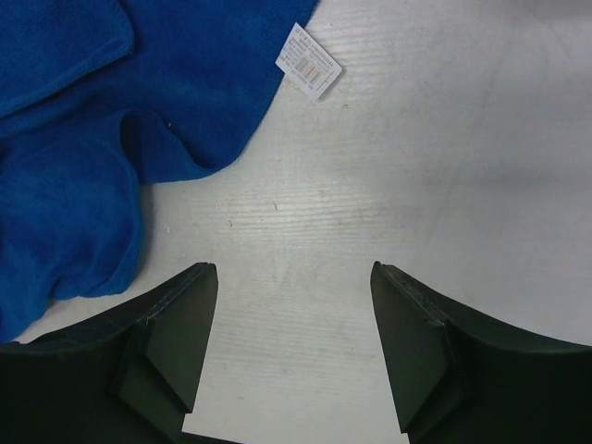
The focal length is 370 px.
Am I closer to the blue towel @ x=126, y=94 or to the small white care label? Reply in plain English.
Answer: The nearer one: the small white care label.
